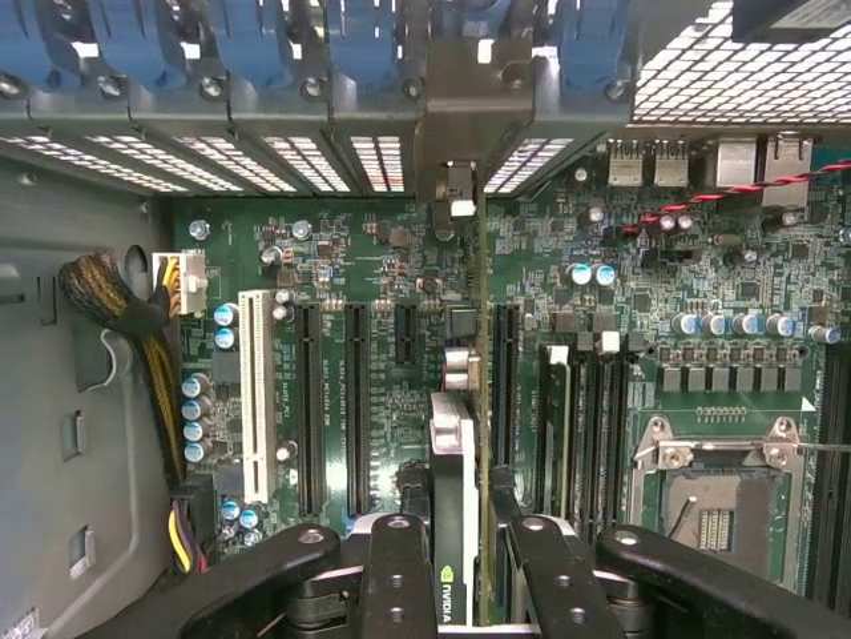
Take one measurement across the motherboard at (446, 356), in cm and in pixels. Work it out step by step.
Actual size: about 27.5 cm
Endpoints: (180, 340), (823, 380)
Size in the image = sqrt((823 - 180)^2 + (380 - 340)^2) = 644 px
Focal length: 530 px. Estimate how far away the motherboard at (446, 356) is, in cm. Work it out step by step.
Depth = focal length * actual size / size in the image = 530 * 27.5 / 644 = 22.6 cm
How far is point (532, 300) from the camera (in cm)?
21.8
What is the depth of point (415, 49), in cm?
10.2
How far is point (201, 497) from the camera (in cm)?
21.0
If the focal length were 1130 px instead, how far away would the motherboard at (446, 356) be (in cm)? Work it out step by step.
Depth = focal length * actual size / size in the image = 1130 * 27.5 / 644 = 48.3 cm
